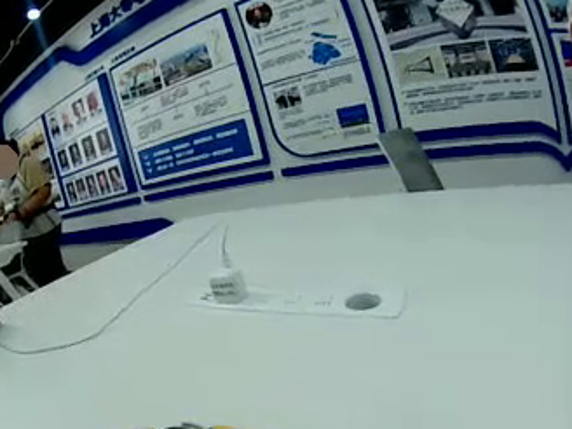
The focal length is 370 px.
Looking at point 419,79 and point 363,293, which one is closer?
point 363,293

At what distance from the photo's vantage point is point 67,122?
3.02m

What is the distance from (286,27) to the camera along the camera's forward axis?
2.02 metres

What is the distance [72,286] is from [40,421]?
474mm

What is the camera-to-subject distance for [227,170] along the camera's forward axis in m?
2.49

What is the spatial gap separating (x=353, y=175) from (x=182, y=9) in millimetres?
1601

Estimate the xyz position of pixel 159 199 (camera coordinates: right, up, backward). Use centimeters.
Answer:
(-101.0, 13.0, -283.2)

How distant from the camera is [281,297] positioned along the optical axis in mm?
445

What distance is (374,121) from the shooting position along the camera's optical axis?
200.8cm

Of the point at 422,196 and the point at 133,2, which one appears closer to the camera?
the point at 422,196

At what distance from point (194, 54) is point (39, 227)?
1.58 metres

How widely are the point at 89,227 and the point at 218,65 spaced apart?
2.19m

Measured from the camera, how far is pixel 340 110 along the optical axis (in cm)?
206.7

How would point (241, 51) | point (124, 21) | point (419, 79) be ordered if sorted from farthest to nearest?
point (124, 21) → point (241, 51) → point (419, 79)

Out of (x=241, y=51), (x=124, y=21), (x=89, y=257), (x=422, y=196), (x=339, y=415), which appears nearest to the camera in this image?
(x=339, y=415)

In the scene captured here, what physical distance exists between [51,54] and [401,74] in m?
3.15

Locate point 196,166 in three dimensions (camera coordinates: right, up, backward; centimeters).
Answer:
(-63.8, 35.4, -258.9)

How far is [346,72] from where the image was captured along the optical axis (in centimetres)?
198.1

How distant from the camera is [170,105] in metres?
2.51

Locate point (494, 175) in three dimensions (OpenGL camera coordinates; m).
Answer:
(1.184, 0.244, -1.810)

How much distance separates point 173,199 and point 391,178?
165.1cm

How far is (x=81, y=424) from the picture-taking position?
233 millimetres

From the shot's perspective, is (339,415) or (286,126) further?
(286,126)
